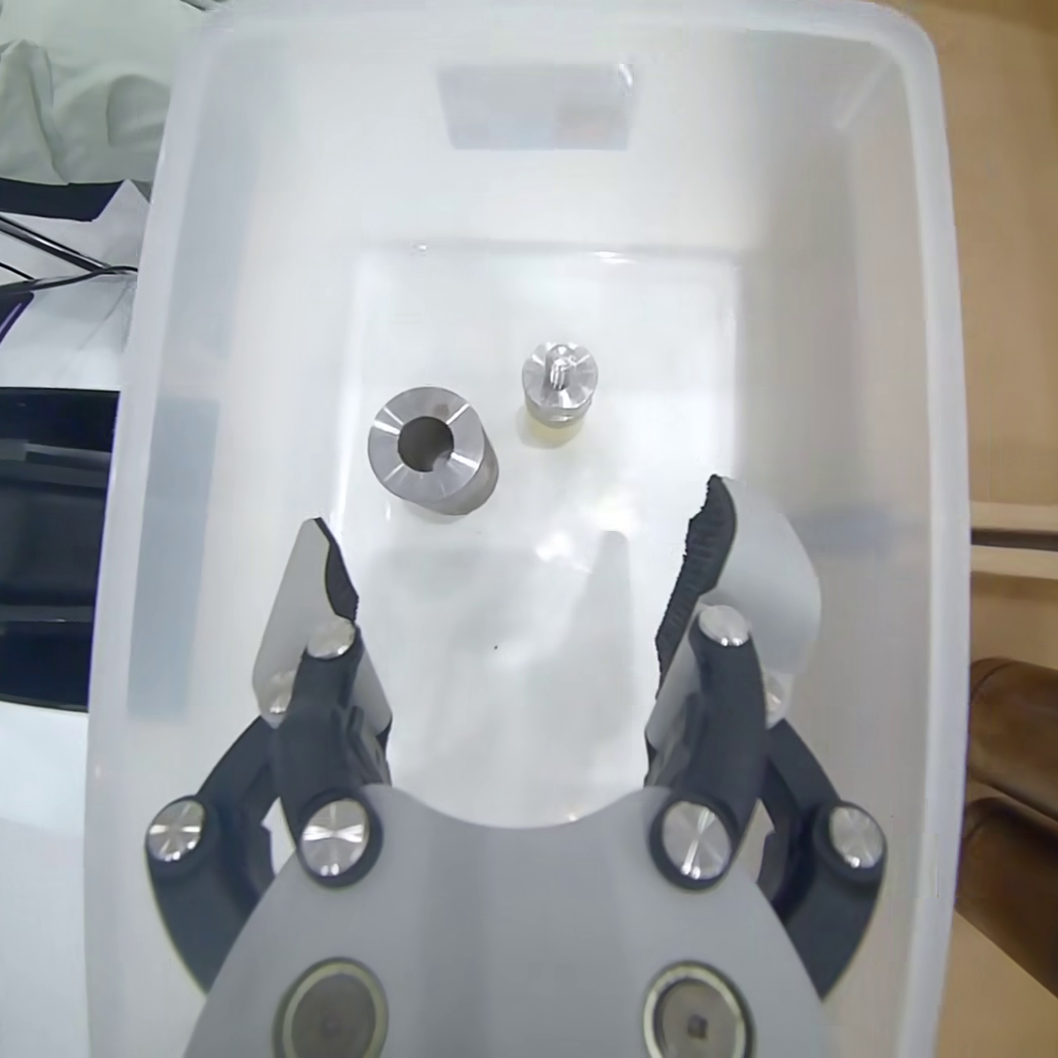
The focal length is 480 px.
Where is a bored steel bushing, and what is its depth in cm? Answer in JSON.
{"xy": [432, 451], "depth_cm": 16.2}
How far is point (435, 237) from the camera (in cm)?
21.1
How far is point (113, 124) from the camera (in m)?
0.315
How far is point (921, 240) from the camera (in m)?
0.109
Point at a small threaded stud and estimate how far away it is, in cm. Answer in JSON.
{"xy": [560, 386], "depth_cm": 15.5}
